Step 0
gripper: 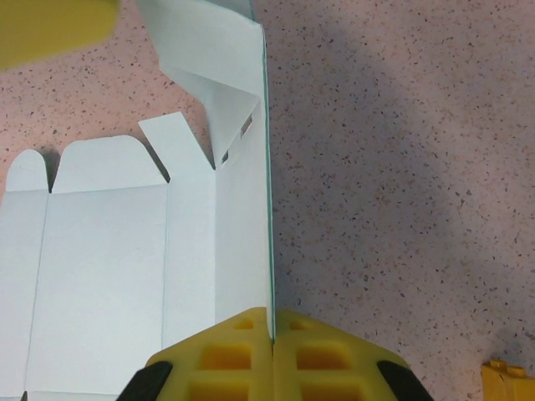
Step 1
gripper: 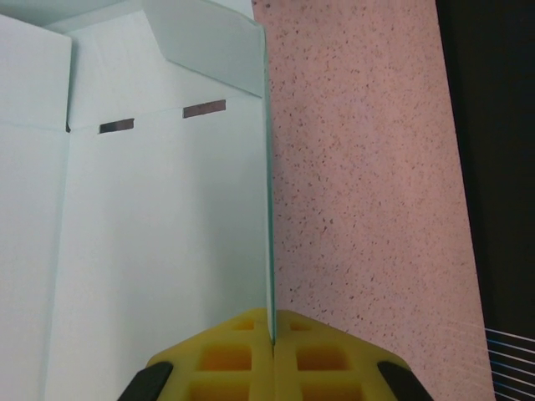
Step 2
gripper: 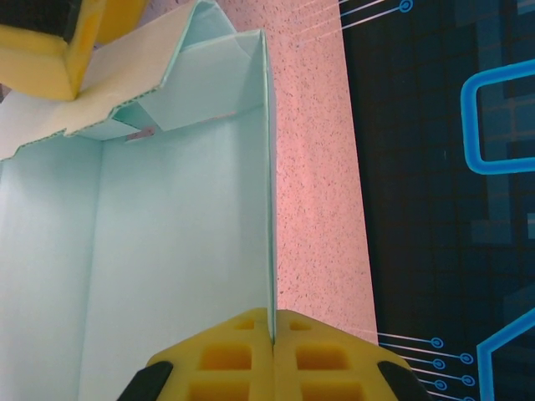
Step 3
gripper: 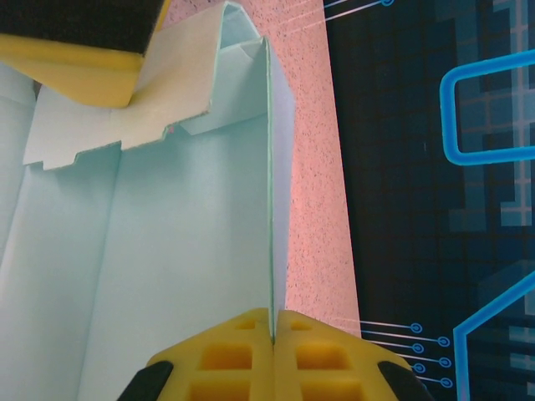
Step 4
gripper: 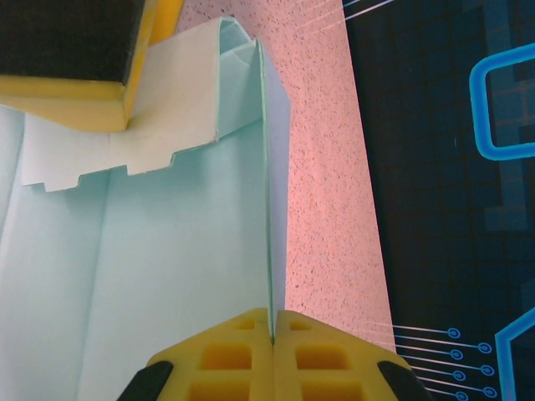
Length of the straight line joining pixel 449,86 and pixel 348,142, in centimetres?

About 15.9 cm, straight-line.

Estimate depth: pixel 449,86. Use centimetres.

It's 43.9 cm away.

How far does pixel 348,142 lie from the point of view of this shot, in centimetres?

44.0 cm or so.

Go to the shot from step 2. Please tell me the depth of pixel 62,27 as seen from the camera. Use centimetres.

About 6.6 cm from the camera.

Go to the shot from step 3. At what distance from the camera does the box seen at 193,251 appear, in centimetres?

I'd say 13.6 cm.

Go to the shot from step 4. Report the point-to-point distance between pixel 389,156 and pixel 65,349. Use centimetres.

I'd say 47.6 cm.

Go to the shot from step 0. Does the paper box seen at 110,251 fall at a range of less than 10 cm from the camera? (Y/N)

N

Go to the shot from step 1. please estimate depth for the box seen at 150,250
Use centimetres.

Somewhere near 15.4 cm.

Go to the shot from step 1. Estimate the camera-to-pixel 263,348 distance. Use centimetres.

I'd say 6.8 cm.

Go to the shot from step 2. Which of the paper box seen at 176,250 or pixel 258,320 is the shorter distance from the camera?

Pixel 258,320 is closest.

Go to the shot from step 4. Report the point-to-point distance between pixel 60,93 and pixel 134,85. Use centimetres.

Roughly 2.2 cm in a straight line.

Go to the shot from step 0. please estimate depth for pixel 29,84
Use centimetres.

27.9 cm, roughly.

